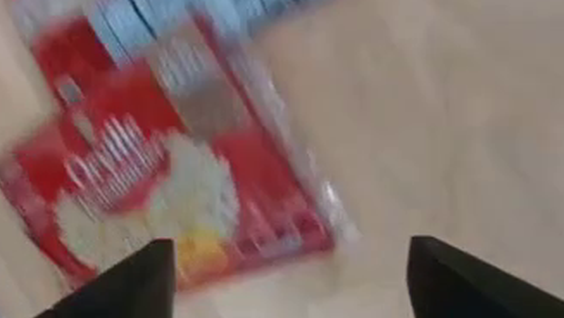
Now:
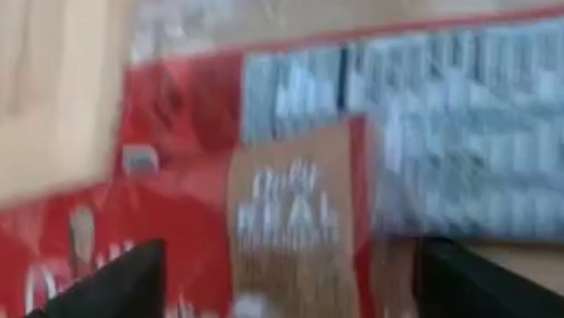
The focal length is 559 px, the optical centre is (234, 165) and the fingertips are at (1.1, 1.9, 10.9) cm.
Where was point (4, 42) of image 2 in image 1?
out of view
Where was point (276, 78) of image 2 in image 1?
[104, 15]
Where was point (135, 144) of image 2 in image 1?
[60, 81]
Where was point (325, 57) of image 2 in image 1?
out of view
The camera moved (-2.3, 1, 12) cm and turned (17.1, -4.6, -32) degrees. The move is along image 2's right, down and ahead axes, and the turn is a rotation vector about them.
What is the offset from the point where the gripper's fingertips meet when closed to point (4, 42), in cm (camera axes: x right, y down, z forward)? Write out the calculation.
Match in image 1: out of view, so can't triangulate
Depth ≈ 23.2 cm
Right of the camera = (x - centre x) × depth / focal length = (4 - 234) × 23.2 / 559 = -9.5 cm
Down from the camera = (y - centre y) × depth / focal length = (42 - 165) × 23.2 / 559 = -5.1 cm
Offset = (right, down, depth) - fingertips = (-9.5, -5.1, 23.2) - (1.1, 1.9, 10.9) = (-10.6, -7.0, 12.3) cm
Would the fingertips close on that exact spot? no
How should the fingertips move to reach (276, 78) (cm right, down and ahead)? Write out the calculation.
Match in image 1: (104, 15)
Lens distortion: small
Without the rotation = (104, 15) rotated by (-17.1, 4.6, 32) degrees = (203, 147)
Parallax in x = 203 - 276 = -73 px
Pixels from centre = 203 - 234 = -31 px
Depth = (focal length × move right - pixels from centre × move ahead) / parallax = (559 × (-2.3) - (-31) × 12) / (-73) = (-1285.7 - (-372)) / (-73) = -913.7 / (-73) = 12.5 cm
Right of the camera = (x - centre x) × depth / focal length = (276 - 234) × 12.5 / 559 = 0.9 cm
Down from the camera = (y - centre y) × depth / focal length = (78 - 165) × 12.5 / 559 = -1.9 cm
Offset = (right, down, depth) - fingertips = (0.9, -1.9, 12.5) - (1.1, 1.9, 10.9) = (-0.2, -3.8, 1.6) cm
Would the fingertips close on that exact spot? no
